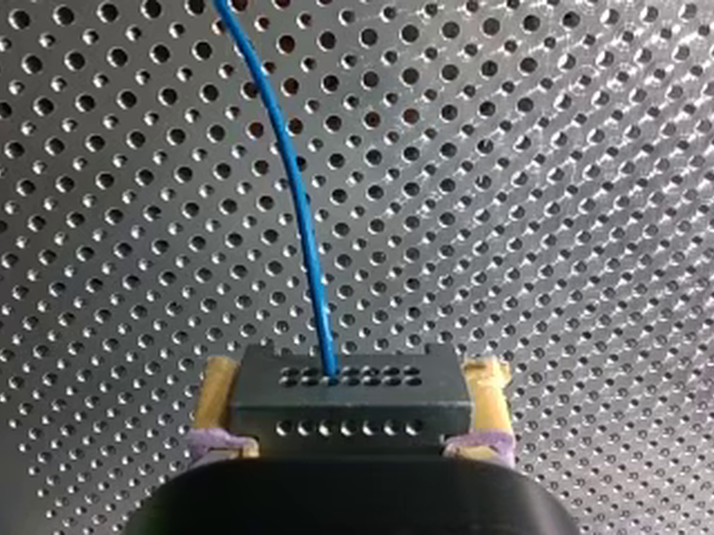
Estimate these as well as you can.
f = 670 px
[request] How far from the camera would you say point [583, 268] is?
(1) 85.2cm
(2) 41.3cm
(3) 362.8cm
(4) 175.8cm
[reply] 2
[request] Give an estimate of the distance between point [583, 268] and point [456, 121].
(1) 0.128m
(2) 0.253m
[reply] 1
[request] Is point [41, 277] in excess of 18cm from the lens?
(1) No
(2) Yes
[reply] 2
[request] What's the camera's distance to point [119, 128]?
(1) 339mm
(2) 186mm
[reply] 1
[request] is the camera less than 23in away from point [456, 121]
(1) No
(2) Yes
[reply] 2
